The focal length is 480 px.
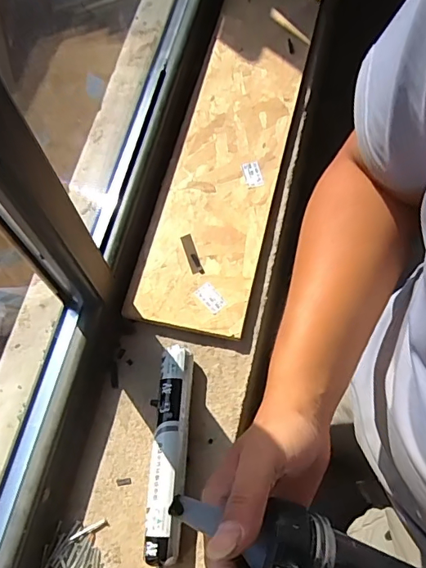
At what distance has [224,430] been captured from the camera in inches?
26.35

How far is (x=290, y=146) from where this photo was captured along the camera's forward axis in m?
0.877

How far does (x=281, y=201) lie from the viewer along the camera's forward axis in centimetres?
83.2

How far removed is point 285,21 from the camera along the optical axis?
0.980 metres

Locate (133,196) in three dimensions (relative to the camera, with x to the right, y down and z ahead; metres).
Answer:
(-0.125, -0.131, 0.795)

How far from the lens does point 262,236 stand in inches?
30.70

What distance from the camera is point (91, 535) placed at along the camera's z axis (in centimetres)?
61.3

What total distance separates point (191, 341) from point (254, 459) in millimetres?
461

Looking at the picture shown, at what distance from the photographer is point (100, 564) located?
1.964ft

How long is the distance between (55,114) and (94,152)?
11.0 cm

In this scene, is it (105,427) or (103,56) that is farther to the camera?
(103,56)

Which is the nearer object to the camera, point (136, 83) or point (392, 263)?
point (392, 263)

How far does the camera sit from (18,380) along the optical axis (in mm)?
722

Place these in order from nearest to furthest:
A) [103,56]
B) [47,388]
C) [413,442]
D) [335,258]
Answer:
[413,442], [335,258], [47,388], [103,56]

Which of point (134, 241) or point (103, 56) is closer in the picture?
point (134, 241)

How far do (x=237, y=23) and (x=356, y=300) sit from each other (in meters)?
0.806

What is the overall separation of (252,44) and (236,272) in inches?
18.98

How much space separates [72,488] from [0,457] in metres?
0.114

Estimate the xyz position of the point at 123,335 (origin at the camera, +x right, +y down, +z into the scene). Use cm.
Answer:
(-13.8, 8.4, 73.9)

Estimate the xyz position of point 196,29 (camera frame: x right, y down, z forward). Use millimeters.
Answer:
(-28, -460, 963)

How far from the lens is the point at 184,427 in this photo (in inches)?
25.23

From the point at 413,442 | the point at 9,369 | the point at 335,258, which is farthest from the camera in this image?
the point at 9,369

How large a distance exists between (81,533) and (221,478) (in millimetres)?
423
